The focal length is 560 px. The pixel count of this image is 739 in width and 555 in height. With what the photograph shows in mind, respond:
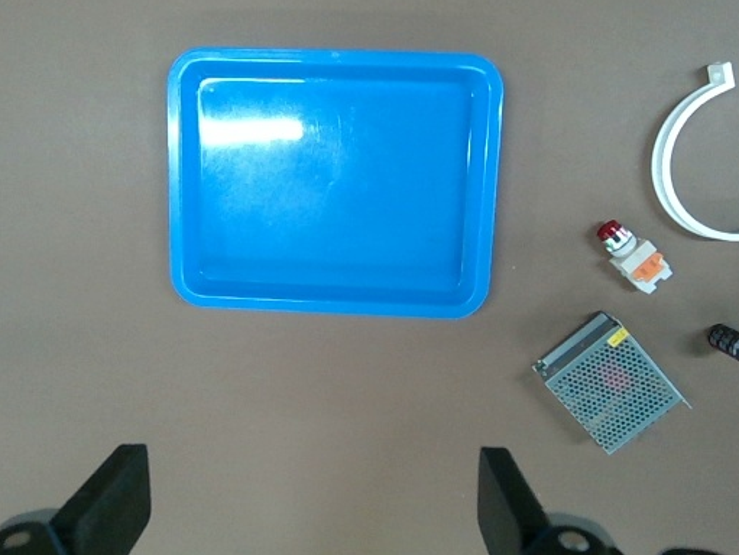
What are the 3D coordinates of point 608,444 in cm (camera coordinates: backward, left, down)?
(-60.6, -25.3, 17.7)

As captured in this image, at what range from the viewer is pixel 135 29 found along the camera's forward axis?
561 millimetres

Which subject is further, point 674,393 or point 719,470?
point 719,470

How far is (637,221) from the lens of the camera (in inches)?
23.55

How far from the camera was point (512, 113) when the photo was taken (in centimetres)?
57.7

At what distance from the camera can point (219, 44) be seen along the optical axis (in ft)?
1.85

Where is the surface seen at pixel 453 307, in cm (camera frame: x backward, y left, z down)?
(-58.6, -8.6, 3.0)

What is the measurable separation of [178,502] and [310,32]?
0.55m

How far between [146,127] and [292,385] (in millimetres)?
322

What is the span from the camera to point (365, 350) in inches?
24.62

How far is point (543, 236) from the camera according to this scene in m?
0.60

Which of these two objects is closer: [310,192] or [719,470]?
[310,192]

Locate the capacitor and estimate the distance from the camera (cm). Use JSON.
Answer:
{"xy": [733, 343], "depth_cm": 57.6}

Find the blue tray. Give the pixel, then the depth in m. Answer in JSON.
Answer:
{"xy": [331, 59], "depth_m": 0.541}

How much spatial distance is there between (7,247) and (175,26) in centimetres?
30.6

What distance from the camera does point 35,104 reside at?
22.66 inches

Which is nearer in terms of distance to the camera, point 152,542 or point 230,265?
point 230,265

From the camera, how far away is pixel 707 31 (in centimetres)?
56.1

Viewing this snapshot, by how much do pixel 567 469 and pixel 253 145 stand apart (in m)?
0.50
